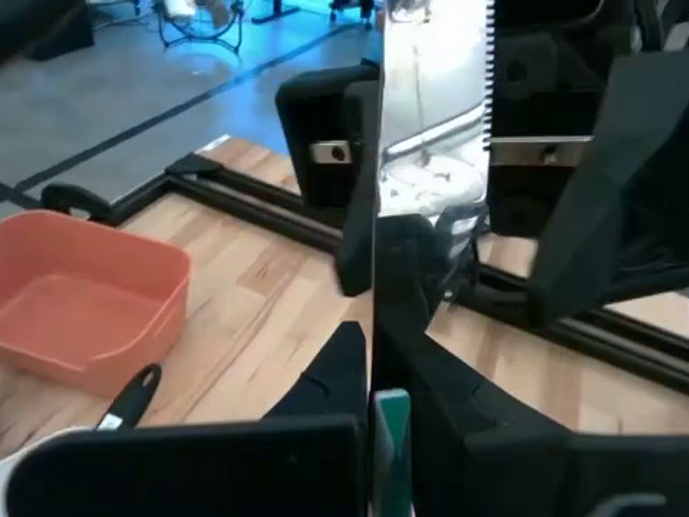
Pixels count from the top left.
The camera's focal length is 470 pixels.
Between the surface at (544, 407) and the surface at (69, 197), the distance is 23.4 inches.
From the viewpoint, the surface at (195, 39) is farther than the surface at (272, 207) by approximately 114.9 inches.
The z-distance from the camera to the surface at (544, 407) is 18.5 inches.
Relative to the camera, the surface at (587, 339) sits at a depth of 20.9 inches.
